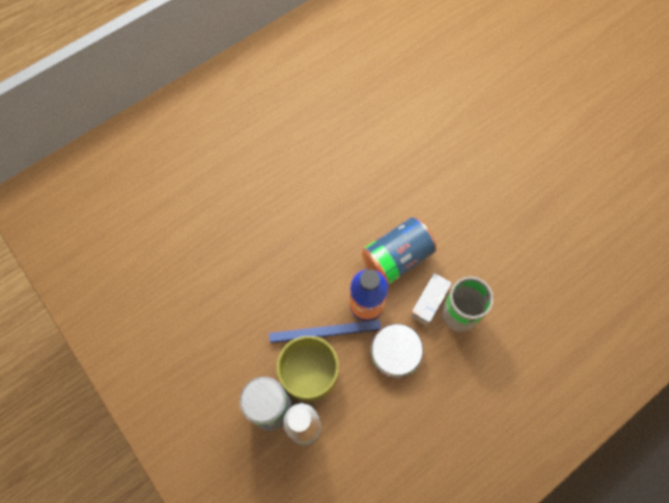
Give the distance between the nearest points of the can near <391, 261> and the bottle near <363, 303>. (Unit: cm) 0.9cm
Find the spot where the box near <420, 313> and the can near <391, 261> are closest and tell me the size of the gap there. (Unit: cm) 2.9cm
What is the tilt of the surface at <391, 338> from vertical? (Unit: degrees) 90°
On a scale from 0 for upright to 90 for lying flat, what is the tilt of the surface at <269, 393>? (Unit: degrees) 90°
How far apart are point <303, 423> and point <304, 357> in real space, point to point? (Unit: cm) 18.9cm
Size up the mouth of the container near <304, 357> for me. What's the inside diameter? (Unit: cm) 9.0cm
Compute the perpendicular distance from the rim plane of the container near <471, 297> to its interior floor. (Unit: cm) 10.5cm
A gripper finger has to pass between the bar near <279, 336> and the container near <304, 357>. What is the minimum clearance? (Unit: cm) 0.9cm
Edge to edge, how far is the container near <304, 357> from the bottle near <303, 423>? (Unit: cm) 1.5cm
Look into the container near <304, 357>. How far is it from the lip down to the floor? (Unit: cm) 5.3cm
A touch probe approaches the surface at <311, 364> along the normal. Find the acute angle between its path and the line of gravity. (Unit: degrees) 0°
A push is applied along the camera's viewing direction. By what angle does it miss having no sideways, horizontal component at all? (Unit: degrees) 20°
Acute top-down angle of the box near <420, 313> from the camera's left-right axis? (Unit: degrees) 58°
